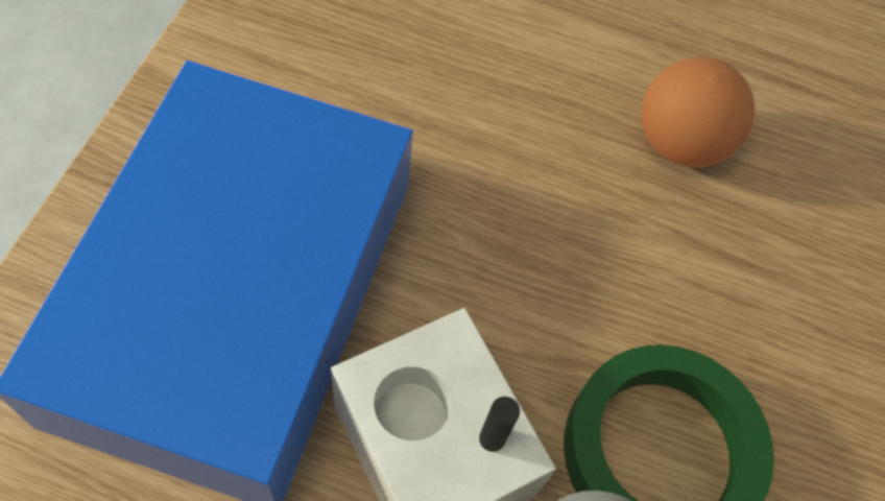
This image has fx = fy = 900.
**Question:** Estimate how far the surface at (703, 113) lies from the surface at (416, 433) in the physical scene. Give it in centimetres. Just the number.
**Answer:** 24.7

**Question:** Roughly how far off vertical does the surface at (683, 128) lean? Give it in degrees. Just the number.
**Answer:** 27

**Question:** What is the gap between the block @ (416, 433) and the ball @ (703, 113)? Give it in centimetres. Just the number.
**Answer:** 17.5

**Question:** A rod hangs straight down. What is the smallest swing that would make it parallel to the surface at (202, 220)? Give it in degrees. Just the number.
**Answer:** 90

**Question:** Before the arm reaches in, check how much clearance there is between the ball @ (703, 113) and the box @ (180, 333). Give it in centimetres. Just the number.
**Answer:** 14.6

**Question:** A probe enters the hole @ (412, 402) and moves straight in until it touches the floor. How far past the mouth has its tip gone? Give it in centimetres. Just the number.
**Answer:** 2.4

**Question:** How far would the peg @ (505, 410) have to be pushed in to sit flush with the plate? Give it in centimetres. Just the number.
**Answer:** 4.3

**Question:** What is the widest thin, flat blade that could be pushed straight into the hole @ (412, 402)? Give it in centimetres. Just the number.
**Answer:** 3.6

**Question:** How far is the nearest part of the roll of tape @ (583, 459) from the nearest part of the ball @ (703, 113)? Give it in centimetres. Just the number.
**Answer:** 11.9

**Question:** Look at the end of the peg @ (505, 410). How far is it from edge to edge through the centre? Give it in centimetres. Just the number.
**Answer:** 1.3

